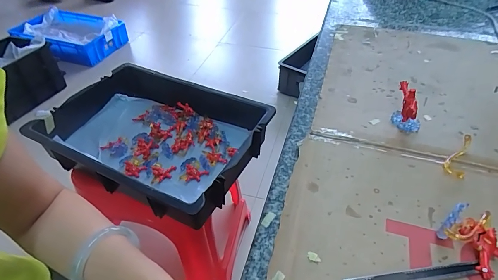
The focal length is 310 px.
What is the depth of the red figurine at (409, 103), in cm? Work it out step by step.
Edge pixels: (401, 80), (408, 132)
Actual size ≈ 6.4 cm
Apparent size = √((408 − 401)² + (132 − 80)²) = 52 px
Depth = focal length × actual size ÷ apparent size = 310 × 6.4 ÷ 52 = 38.2 cm
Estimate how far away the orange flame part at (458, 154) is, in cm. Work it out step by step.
Edge pixels: (467, 134), (458, 178)
Actual size ≈ 4.9 cm
Apparent size = √((467 − 458)² + (178 − 134)²) = 45 px
Depth = focal length × actual size ÷ apparent size = 310 × 4.9 ÷ 45 = 33.8 cm
